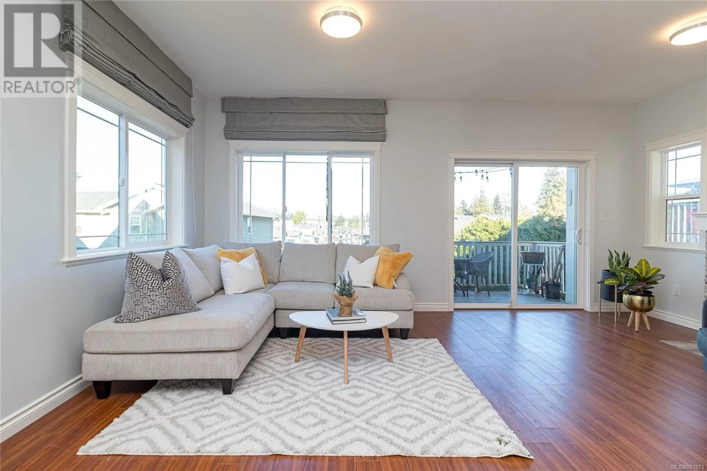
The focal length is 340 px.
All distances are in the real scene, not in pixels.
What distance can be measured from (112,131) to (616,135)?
5708 mm

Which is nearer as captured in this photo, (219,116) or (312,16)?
(312,16)

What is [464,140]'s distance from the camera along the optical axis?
4.43 metres

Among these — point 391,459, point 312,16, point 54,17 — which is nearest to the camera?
point 391,459

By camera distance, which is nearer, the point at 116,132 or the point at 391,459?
the point at 391,459

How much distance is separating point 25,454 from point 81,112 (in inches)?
80.2

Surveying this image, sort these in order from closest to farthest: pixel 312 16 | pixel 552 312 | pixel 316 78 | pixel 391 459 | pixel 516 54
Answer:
pixel 391 459, pixel 312 16, pixel 516 54, pixel 316 78, pixel 552 312

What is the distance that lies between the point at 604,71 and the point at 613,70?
0.08m

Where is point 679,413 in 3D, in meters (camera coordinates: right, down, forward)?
(1.85, 1.01, 1.92)

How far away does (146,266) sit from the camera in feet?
7.25

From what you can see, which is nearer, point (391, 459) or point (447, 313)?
point (391, 459)

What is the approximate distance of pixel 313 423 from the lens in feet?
5.81

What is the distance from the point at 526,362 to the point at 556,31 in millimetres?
2677

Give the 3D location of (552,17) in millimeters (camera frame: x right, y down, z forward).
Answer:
(1508, -1654, 2564)

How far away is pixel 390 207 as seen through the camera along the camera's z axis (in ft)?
14.5

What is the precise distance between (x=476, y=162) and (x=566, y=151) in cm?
116

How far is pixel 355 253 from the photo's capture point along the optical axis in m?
3.90

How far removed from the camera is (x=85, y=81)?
86.4 inches

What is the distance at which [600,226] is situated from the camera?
14.8 ft

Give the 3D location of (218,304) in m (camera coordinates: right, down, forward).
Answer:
(-1.01, 0.52, 2.53)

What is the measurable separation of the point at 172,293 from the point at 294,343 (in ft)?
4.01

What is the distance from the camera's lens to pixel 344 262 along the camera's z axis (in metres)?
3.88

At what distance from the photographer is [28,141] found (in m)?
1.80
